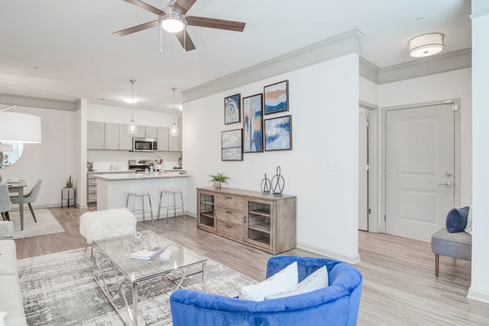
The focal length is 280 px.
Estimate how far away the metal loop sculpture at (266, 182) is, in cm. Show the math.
Edge pixels: (266, 173), (266, 195)
Physical size ≈ 33.2 cm
Size in the image = 195 - 173 = 22 px
Distance from the camera = focal length * physical size / size in the image = 280 * 33.2 / 22 = 422.5 cm
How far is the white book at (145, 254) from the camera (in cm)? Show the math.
Edge pixels: (131, 253), (162, 253)
Physical size ≈ 26.0 cm
Size in the image = 162 - 131 = 31 px
Distance from the camera = focal length * physical size / size in the image = 280 * 26.0 / 31 = 234.8 cm
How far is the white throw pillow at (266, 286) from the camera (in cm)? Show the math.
Edge pixels: (239, 298), (297, 270)
Physical size ≈ 29.1 cm
Size in the image = sqrt((297 - 239)^2 + (298 - 270)^2) = 64 px
Distance from the camera = focal length * physical size / size in the image = 280 * 29.1 / 64 = 127.3 cm
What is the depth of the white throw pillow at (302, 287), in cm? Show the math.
Edge pixels: (264, 299), (326, 266)
Physical size ≈ 30.9 cm
Size in the image = sqrt((326 - 264)^2 + (299 - 266)^2) = 70 px
Distance from the camera = focal length * physical size / size in the image = 280 * 30.9 / 70 = 123.6 cm
